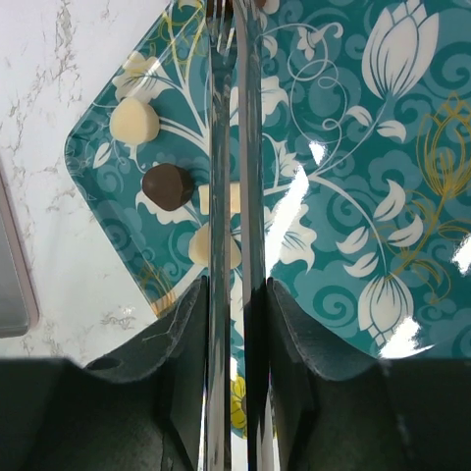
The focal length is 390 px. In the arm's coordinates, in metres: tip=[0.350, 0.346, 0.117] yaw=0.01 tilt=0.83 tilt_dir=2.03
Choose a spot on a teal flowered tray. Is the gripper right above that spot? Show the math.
Teal flowered tray: pixel (411, 112)
Going straight down, the gripper lands at: (306, 250)
Offset right in the image: about 0.056 m
Offset up in the image: about 0.077 m
Image right, in the arm's axes = (cos(yaw), sin(yaw)) = (cos(0.01), sin(0.01)) = (1.000, 0.010)
Image up, in the arm's axes = (-sin(yaw), cos(yaw)) = (-0.010, 1.000)
Move = offset right * image right + offset up * image up = 0.056 * (1.000, 0.010) + 0.077 * (-0.010, 1.000) = (0.055, 0.078) m
New position = tip + move = (0.350, 0.346) + (0.055, 0.078) = (0.405, 0.424) m
Length of the move = sqrt(0.055^2 + 0.078^2) = 0.095 m
Lined up (within 0.02 m)? 0.095 >= 0.02, so no
